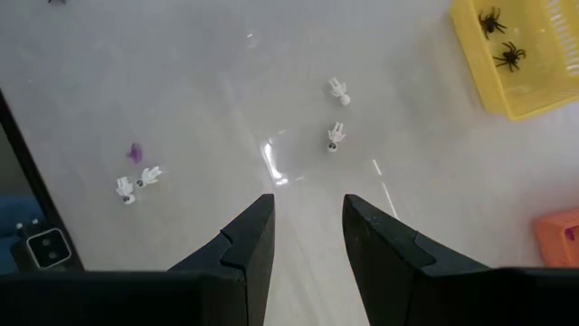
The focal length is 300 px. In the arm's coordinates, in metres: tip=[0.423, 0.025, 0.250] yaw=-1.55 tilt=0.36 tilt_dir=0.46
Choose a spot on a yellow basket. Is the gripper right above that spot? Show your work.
Yellow basket: pixel (516, 63)
Where the gripper would land: (330, 171)
Error right in the picture ≈ 0.204 m
Error up in the picture ≈ 0.120 m
Picture right, in the arm's axes = (cos(yaw), sin(yaw)) = (cos(-1.55), sin(-1.55)) = (0.021, -1.000)
Picture up, in the arm's axes = (-sin(yaw), cos(yaw)) = (1.000, 0.021)
Move = error right · picture right + error up · picture up = 0.204 · (0.021, -1.000) + 0.120 · (1.000, 0.021) = (0.124, -0.201) m
New position = tip + move = (0.423, 0.025) + (0.124, -0.201) = (0.547, -0.176) m
Length of the move = √(0.124² + (-0.201)²) = 0.236 m
Lined up (within 0.02 m)? 0.236 ≥ 0.02, so no
